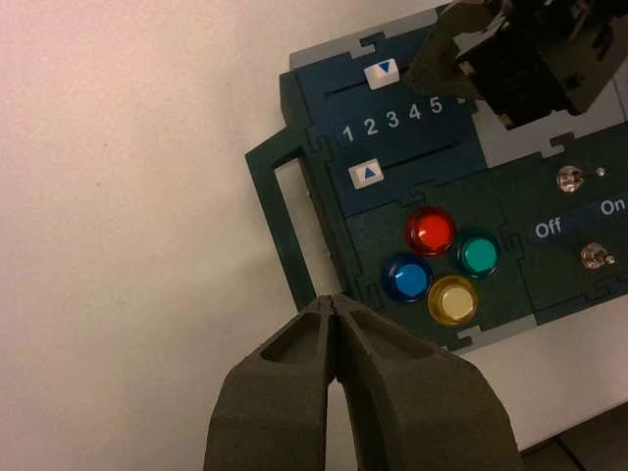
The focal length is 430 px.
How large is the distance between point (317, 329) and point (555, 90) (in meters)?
0.113

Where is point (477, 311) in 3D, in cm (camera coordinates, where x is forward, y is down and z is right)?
(27.9, 5.0, 10.7)

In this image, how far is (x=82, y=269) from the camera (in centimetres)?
34.6

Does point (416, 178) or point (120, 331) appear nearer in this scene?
point (416, 178)

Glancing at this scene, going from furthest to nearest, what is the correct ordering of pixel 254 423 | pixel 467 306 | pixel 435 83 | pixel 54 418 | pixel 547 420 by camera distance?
1. pixel 547 420
2. pixel 54 418
3. pixel 467 306
4. pixel 435 83
5. pixel 254 423

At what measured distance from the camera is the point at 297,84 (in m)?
0.269

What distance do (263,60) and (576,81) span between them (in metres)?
0.263

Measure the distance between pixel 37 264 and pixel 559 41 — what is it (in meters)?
0.380

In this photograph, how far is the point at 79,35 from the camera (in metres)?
0.343

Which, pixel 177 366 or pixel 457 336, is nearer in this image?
pixel 457 336

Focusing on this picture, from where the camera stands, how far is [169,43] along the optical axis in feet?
1.140

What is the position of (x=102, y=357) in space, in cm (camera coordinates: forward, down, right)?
(34.9, 10.2, -17.7)

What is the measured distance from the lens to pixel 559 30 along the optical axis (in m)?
0.141

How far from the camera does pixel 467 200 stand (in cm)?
27.7

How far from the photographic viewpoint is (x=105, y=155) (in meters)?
0.346

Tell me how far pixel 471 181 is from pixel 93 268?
29.9 cm

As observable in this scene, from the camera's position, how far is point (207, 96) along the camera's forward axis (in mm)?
350

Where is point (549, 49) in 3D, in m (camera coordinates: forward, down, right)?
(0.139, -0.060, 0.076)

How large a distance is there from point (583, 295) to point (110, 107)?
38.1 centimetres

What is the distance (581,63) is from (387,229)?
0.146 meters

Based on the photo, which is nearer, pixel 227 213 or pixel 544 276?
pixel 544 276

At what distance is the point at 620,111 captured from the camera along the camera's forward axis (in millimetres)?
284

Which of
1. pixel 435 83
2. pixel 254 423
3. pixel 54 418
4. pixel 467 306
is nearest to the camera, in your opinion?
pixel 254 423
